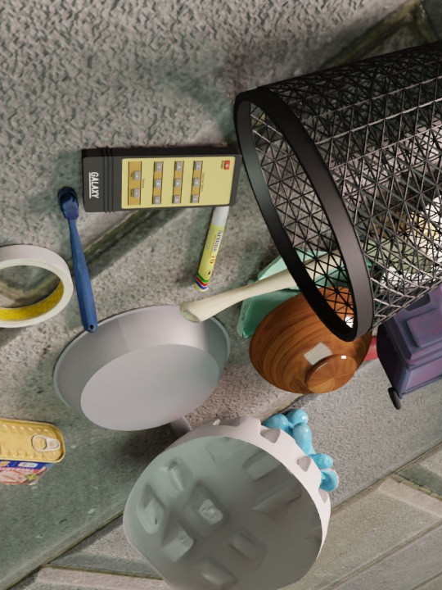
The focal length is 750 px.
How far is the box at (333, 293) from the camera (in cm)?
85.9
